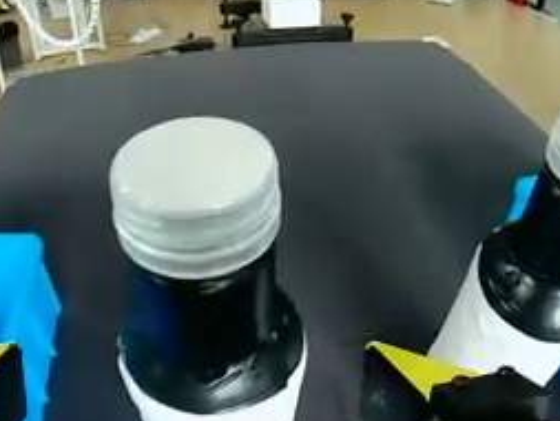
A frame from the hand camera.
From the lens, the cap at (198, 202) is about 96 millimeters away.
The real width of the cap at (198, 202) is roughly 36 millimeters.
